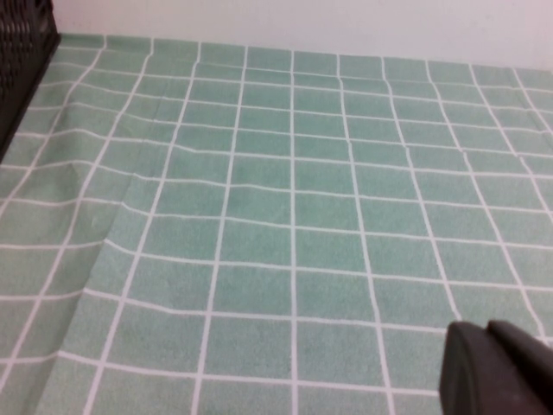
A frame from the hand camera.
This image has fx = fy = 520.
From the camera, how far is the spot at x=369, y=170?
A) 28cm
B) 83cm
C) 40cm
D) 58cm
C
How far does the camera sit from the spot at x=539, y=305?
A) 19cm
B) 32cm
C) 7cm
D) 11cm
B
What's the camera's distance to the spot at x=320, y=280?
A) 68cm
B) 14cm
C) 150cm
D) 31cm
D
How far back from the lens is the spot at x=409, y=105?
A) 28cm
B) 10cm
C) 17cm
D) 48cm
D
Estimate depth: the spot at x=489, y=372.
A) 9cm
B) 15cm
A
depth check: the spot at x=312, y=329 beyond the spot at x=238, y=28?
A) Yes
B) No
B
